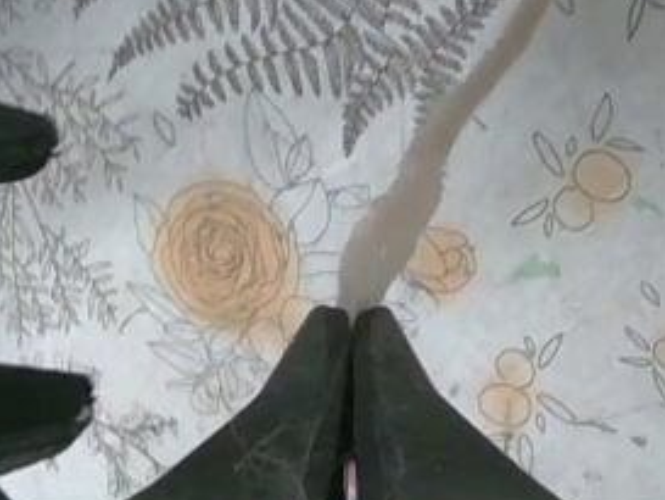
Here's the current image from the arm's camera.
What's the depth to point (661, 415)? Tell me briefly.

Point (661, 415) has a depth from the camera of 9.5 in.

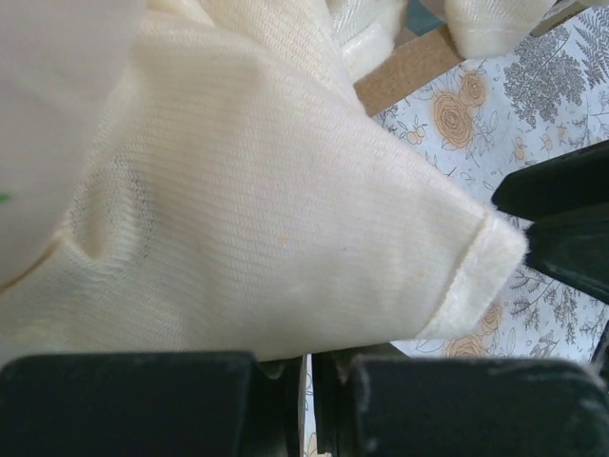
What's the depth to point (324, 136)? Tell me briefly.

Point (324, 136) has a depth from the camera of 2.4 in.

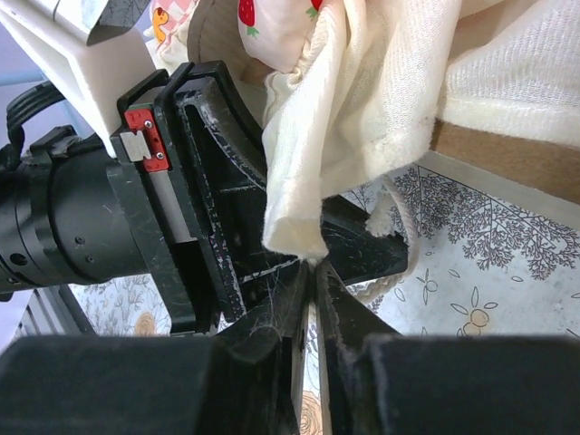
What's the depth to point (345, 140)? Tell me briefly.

Point (345, 140) has a depth from the camera of 4.6 in.

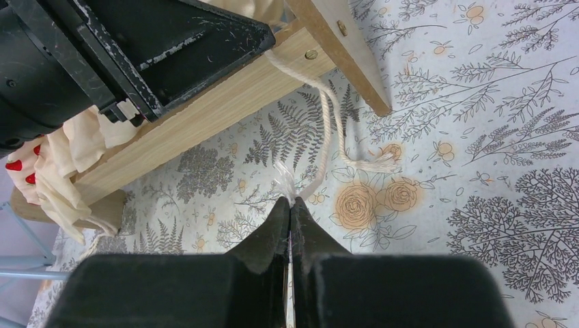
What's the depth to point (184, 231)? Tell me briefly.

Point (184, 231) has a depth from the camera of 15.9 in.

